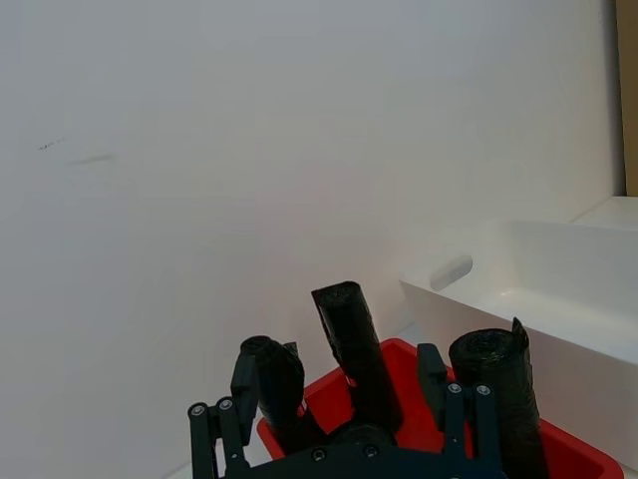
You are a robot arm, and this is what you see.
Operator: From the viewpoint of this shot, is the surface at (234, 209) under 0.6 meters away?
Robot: Yes
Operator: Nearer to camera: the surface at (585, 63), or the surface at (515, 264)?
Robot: surface at (515, 264)
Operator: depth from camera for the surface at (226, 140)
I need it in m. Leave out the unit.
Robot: 0.429
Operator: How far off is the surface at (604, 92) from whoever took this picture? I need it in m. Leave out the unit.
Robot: 0.729
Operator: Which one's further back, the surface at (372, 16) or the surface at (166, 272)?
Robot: surface at (372, 16)
